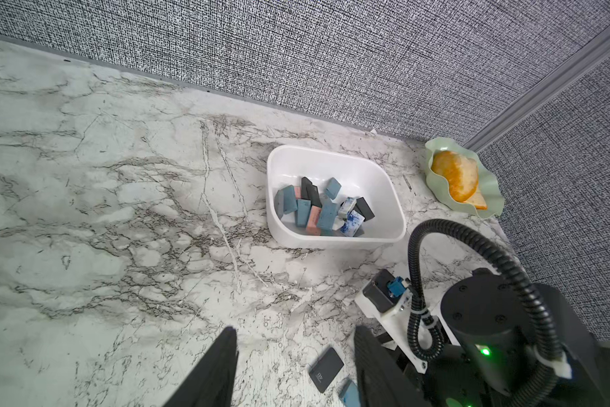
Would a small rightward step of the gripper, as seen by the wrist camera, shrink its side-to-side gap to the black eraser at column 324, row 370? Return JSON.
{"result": "yes"}

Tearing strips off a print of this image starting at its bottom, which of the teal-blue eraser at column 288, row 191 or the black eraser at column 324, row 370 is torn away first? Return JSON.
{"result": "the black eraser"}

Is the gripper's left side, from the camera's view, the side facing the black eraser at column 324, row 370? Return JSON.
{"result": "no"}

